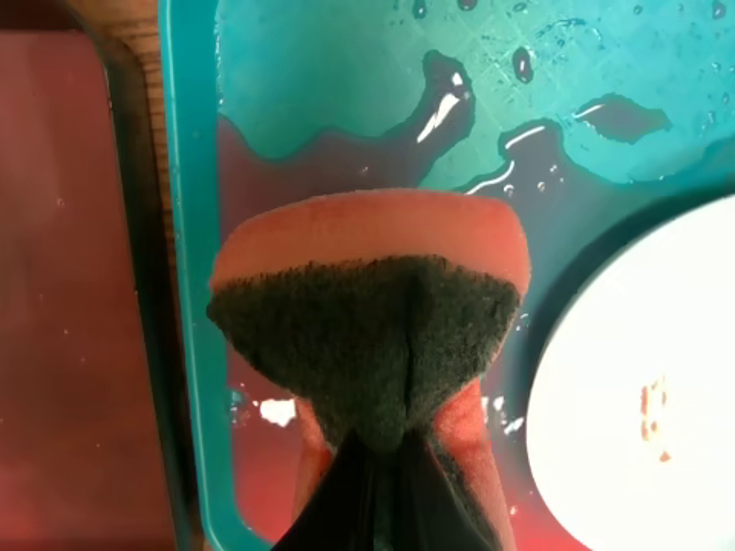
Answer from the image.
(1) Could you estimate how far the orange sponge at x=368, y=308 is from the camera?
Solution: 9.2 centimeters
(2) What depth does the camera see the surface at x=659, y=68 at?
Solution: 17.9 centimeters
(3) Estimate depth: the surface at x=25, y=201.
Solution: 20.1 centimeters
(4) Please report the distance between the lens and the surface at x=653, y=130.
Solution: 18.5 centimeters
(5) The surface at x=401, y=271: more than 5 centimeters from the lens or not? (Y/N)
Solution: Y
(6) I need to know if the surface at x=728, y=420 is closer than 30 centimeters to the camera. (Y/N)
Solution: Y
